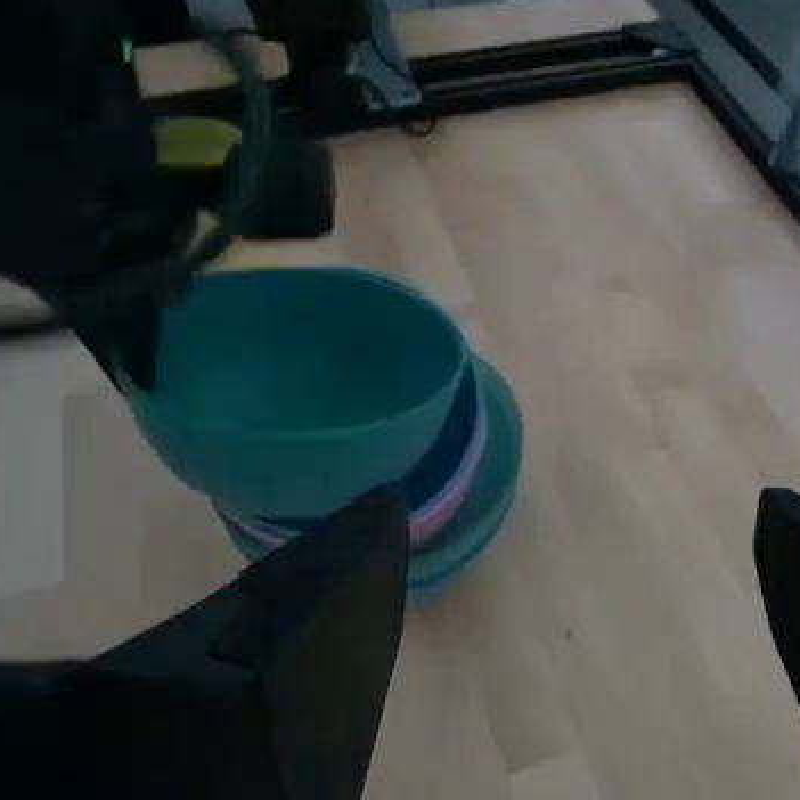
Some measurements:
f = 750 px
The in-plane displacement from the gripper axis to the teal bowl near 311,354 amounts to 11.2 cm left and 6.3 cm down.
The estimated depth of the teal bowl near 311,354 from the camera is 39.0 cm.
